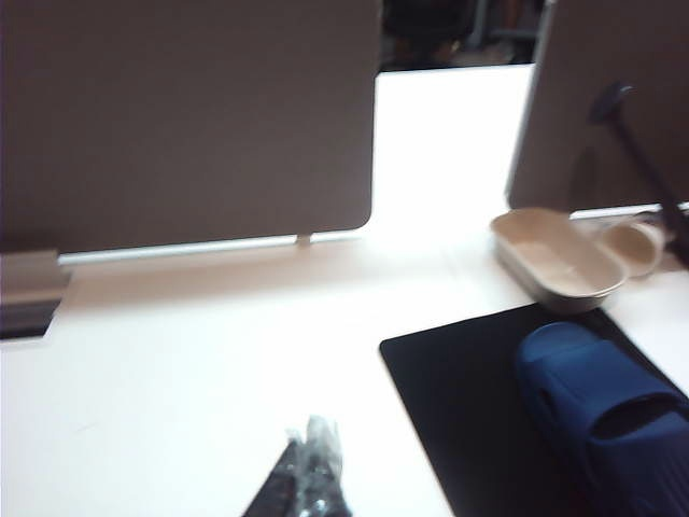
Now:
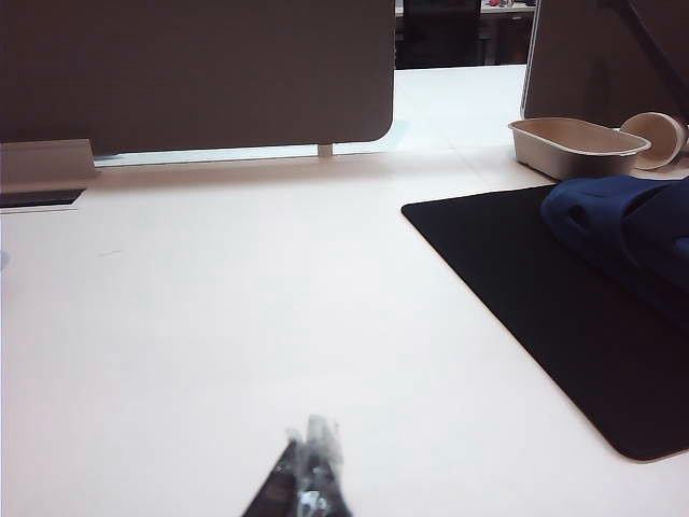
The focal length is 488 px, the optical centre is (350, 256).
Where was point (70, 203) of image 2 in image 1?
[42, 333]
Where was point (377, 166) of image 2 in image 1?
[357, 262]
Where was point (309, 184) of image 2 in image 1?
[287, 296]
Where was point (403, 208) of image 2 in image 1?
[381, 345]
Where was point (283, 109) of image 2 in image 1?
[259, 208]
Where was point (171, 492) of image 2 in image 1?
out of view
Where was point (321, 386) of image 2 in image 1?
out of view
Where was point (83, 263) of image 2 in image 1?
[62, 440]
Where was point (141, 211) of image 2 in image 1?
[117, 345]
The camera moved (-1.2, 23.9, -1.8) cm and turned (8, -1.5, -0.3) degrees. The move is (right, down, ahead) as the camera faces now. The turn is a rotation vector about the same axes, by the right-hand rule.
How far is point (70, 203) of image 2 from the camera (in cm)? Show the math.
Match in image 1: (42, 333)
Lens distortion: small
Without the rotation = (42, 333) rotated by (-8, 1.5, 0.3) degrees = (50, 401)
Parallax in y = 401 − 203 = 198 px
Pixels from centre = 401 − 256 = 145 px
Depth = (focal length × move down − pixels from centre × move ahead) / parallax = (488 × 23.9 − 145 × (-1.8)) / 198 = (11663.2 − (-261)) / 198 = 11924.2 / 198 = 60.2 cm
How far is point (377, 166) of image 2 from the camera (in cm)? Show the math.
Match in image 1: (357, 262)
Lens distortion: small
Without the rotation = (357, 262) rotated by (-8, 1.5, 0.3) degrees = (370, 331)
Parallax in y = 331 − 166 = 165 px
Pixels from centre = 331 − 256 = 75 px
Depth = (focal length × move down − pixels from centre × move ahead) / parallax = (488 × 23.9 − 75 × (-1.8)) / 165 = (11663.2 − (-135)) / 165 = 11798.2 / 165 = 71.5 cm
